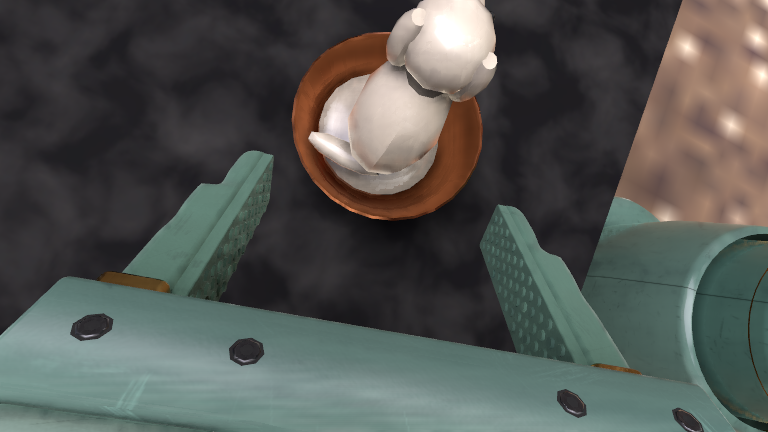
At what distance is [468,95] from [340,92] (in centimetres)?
10.9

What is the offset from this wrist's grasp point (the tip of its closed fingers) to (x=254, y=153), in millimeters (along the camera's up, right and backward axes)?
(16, -44, 15)

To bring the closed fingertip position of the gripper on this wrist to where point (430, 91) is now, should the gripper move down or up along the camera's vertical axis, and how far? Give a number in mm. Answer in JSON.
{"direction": "up", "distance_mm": 53}

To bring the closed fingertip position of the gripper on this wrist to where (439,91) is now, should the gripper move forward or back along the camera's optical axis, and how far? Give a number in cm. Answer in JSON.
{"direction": "forward", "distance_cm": 2.5}

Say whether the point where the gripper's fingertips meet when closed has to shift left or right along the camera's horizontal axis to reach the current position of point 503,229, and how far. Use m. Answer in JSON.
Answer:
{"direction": "right", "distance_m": 0.043}

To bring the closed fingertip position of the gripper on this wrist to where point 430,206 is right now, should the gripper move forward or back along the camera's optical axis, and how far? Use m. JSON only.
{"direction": "forward", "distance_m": 0.097}

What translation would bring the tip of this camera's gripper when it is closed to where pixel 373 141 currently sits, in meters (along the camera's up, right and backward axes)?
(0.033, -0.005, -0.053)

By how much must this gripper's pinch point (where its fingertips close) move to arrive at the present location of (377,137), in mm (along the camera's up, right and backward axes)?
(35, -3, -50)

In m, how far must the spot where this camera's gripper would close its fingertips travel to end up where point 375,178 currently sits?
0.111

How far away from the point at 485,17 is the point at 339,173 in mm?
132

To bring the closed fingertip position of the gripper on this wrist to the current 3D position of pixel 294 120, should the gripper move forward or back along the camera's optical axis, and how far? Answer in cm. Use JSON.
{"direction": "forward", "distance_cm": 8.5}

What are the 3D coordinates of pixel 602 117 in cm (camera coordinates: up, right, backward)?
(8.1, 17.9, -32.8)

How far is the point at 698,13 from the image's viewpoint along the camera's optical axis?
4.298 feet

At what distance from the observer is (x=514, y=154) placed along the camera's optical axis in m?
0.311

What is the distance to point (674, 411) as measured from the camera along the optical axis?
0.067m

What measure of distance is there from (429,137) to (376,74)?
0.042 meters

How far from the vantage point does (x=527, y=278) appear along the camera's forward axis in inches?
4.61

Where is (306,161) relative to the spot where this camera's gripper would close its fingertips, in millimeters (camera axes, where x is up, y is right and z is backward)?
(27, -46, -85)

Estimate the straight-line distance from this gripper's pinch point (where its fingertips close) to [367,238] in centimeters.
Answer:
13.3

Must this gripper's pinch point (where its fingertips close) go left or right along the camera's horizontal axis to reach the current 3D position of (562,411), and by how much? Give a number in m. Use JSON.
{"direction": "right", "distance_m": 0.028}
